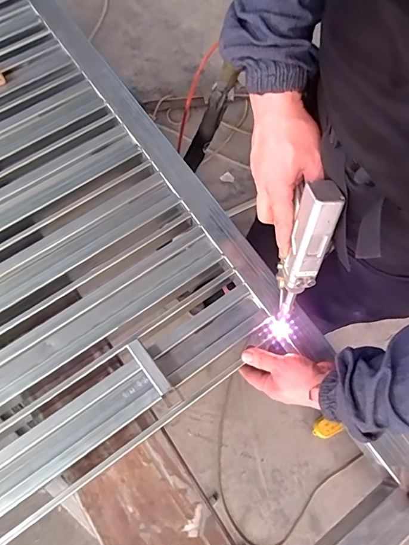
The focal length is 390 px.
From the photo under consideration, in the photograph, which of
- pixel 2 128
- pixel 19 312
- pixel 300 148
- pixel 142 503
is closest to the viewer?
pixel 300 148

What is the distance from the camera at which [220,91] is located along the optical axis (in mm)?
788

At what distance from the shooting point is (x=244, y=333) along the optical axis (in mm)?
587

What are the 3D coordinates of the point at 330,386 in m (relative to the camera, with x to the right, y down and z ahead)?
(0.148, 0.134, 0.465)

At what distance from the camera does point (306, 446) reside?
119.8 centimetres

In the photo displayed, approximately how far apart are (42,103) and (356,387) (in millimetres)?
691

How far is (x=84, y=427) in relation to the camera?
0.542 metres

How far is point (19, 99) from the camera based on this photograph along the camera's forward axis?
2.345ft

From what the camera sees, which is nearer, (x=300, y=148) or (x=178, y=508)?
(x=300, y=148)

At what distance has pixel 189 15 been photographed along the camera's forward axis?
5.721 feet

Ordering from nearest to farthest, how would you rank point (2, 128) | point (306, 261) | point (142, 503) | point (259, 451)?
point (306, 261) → point (142, 503) → point (2, 128) → point (259, 451)

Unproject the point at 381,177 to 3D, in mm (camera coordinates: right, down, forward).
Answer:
(157, -84, 349)

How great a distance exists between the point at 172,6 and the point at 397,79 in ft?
6.033

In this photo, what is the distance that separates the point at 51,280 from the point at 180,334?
21.7 cm

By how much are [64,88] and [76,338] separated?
461 millimetres

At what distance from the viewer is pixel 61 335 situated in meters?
0.582

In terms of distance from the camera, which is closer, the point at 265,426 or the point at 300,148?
the point at 300,148

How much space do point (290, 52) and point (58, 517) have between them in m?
1.241

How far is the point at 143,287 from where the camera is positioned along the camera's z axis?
0.612m

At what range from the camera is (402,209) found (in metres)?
0.368

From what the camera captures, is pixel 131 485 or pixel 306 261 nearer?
pixel 306 261

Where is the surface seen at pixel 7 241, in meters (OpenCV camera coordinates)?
(-0.312, -0.050, 0.623)

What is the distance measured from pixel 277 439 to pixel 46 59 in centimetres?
114.6
